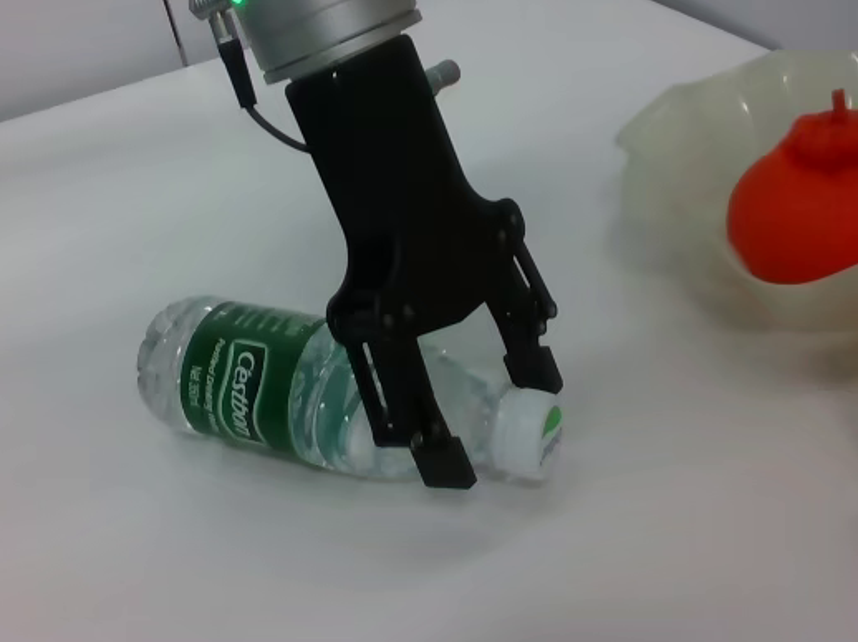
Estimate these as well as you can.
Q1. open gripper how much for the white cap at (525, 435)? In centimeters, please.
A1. 2.5

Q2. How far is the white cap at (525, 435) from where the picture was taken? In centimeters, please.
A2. 36.4

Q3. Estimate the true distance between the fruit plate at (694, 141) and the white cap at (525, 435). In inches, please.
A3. 9.0

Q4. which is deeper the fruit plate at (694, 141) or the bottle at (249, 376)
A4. fruit plate

